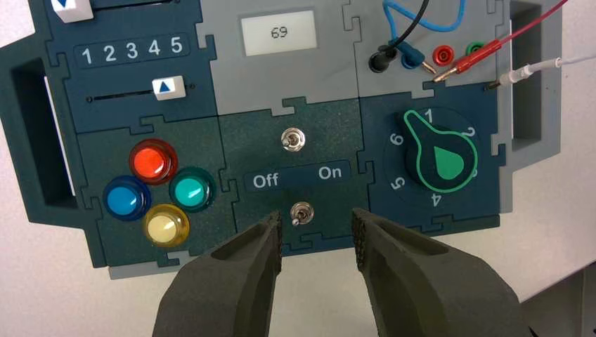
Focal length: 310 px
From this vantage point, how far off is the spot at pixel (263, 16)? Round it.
20 centimetres
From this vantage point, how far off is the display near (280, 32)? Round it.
21 centimetres
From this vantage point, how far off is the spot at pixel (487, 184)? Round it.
23 centimetres
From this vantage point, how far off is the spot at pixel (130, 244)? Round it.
22 centimetres
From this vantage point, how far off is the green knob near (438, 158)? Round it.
20 centimetres
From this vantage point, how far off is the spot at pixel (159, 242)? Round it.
22 centimetres
